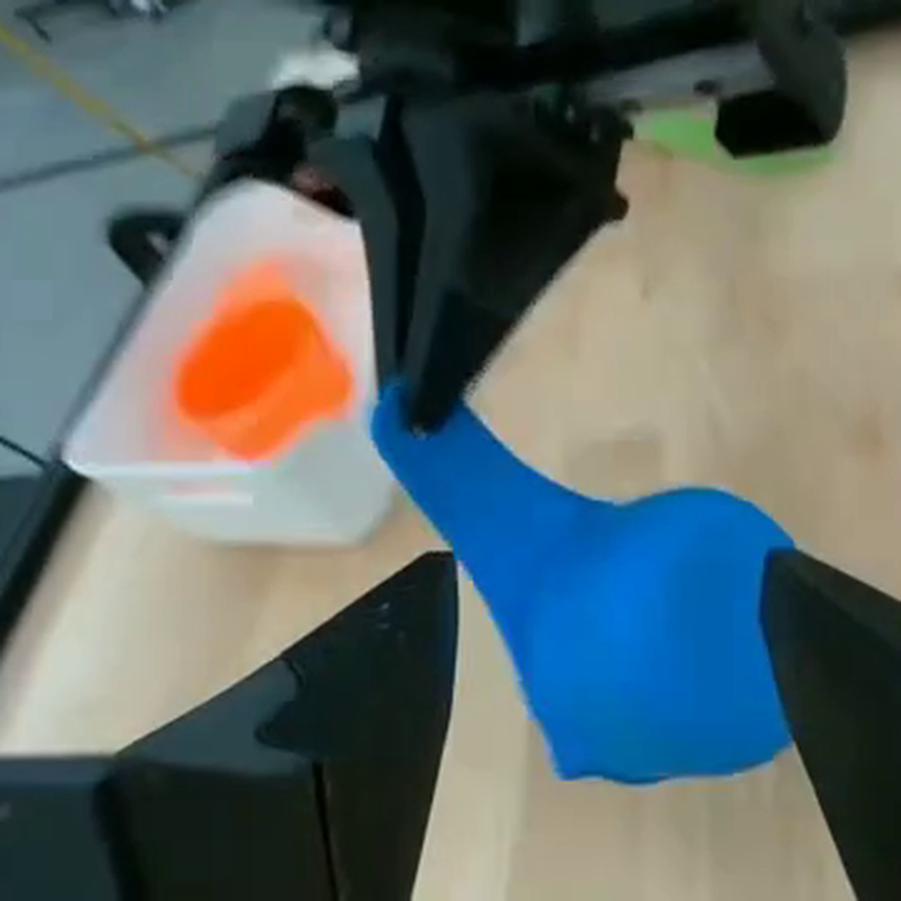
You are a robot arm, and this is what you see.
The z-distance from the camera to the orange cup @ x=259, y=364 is 434 millimetres.
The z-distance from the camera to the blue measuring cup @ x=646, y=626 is 195 millimetres.
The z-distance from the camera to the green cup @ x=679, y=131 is 489 millimetres.
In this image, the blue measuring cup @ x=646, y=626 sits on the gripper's right.
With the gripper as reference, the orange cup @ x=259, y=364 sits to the left.
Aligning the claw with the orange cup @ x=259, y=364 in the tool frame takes 162 millimetres to the left and 45 millimetres down.
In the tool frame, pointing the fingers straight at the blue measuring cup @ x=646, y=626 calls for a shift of 15 millimetres to the right and 49 millimetres down.
